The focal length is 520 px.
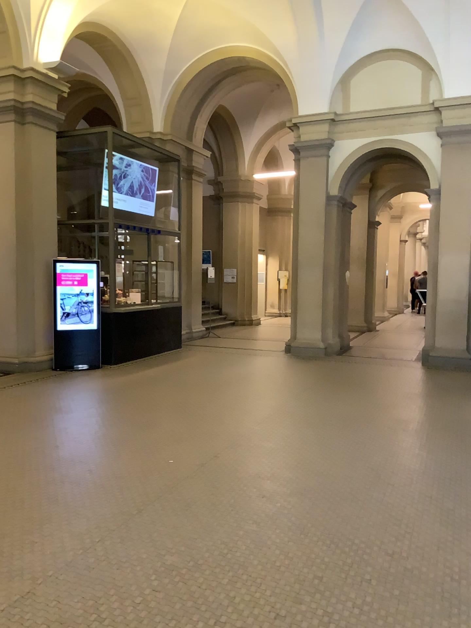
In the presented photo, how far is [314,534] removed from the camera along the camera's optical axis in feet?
10.4

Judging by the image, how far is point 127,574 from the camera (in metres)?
2.74

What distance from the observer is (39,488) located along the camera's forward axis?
3.76m

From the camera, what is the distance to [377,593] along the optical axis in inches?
103

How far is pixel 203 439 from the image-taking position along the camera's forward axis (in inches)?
191

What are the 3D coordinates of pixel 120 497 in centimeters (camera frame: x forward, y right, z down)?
(362, -79, 133)

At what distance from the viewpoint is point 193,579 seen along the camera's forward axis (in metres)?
2.71

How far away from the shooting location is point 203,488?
3.81m

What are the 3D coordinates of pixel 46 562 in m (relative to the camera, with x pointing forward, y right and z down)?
(2.82, -1.02, 1.38)

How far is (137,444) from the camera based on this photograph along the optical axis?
4707mm

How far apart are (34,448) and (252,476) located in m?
1.95

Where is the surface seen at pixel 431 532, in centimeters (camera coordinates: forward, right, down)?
(322, 122, 139)

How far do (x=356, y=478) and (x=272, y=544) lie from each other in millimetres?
1194

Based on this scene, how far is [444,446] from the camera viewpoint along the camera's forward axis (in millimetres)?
4641
